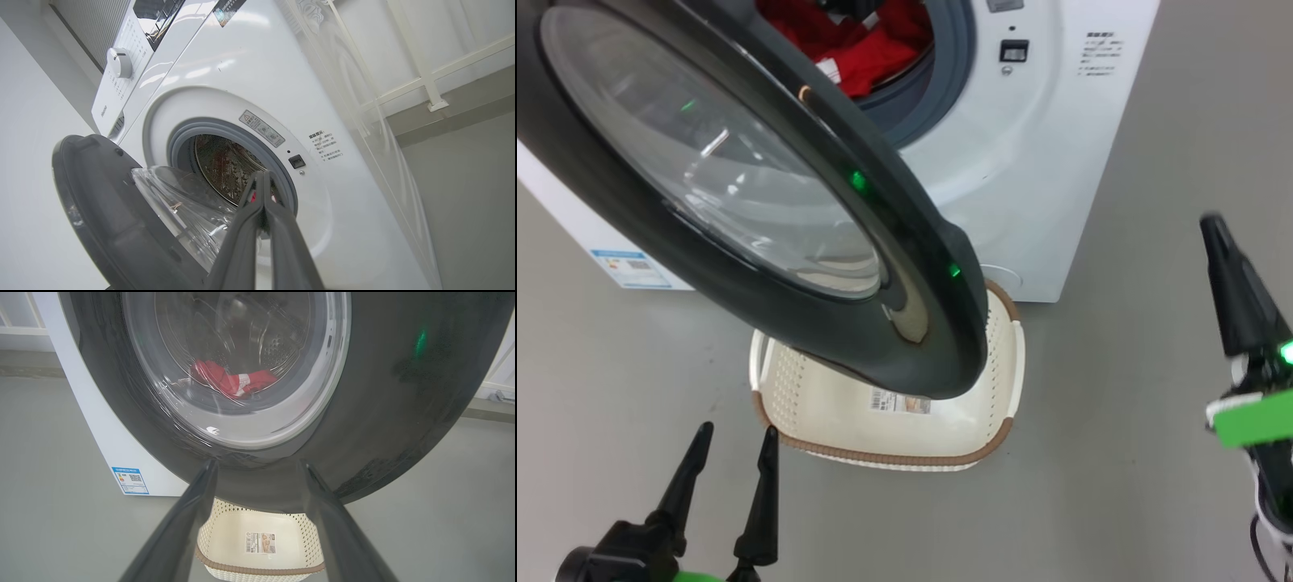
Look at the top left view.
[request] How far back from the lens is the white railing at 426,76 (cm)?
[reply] 81.2cm
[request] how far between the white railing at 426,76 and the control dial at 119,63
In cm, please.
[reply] 107.9cm
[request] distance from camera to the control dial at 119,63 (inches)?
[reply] 13.7in
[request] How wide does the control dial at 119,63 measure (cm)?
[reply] 4.6cm
